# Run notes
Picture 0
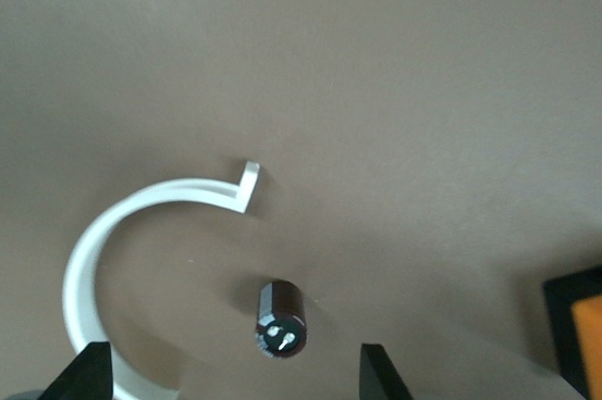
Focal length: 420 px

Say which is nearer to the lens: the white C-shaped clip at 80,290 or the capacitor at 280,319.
the capacitor

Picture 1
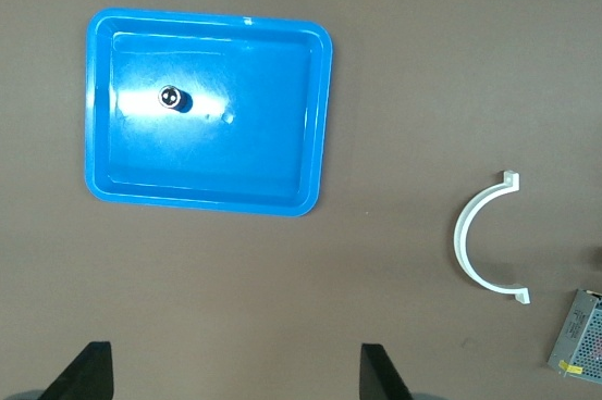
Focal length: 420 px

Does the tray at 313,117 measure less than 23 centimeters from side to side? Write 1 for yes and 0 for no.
0

